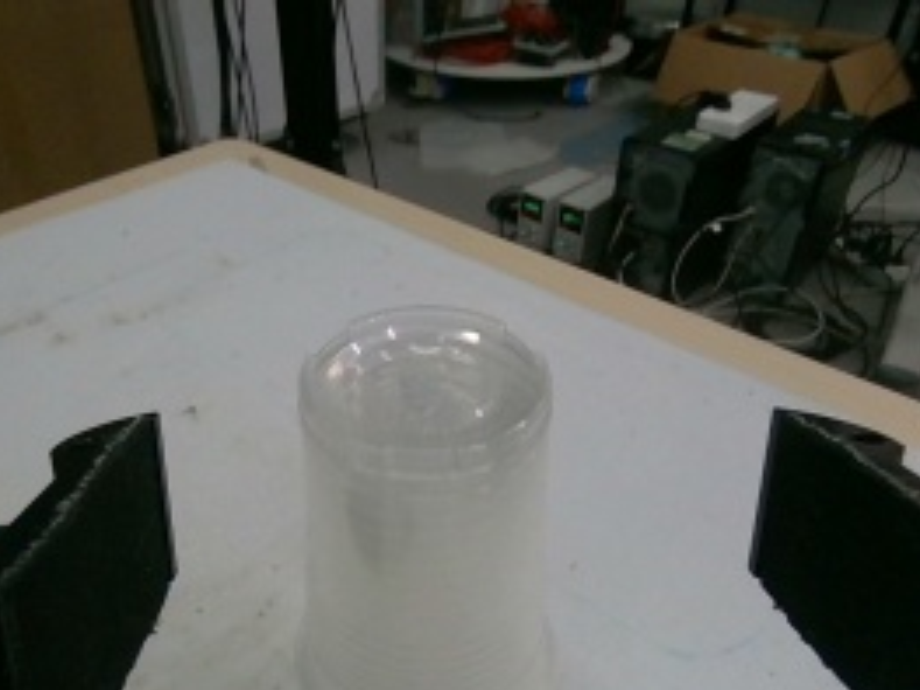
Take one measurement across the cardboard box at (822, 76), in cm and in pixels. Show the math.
Real size ≈ 70.1 cm
Opposite edges: (668, 52), (910, 90)
Size in the image = √((910 − 668)² + (90 − 52)²) = 245 px
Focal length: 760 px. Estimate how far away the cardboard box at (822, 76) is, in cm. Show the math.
Distance = focal length × real size ÷ size in the image = 760 × 70.1 ÷ 245 = 217.5 cm
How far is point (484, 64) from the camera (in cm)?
263.1
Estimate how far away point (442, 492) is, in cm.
13.6
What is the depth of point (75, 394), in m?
0.446
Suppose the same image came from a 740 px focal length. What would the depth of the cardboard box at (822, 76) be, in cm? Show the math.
Distance = focal length × real size ÷ size in the image = 740 × 70.1 ÷ 245 = 211.7 cm
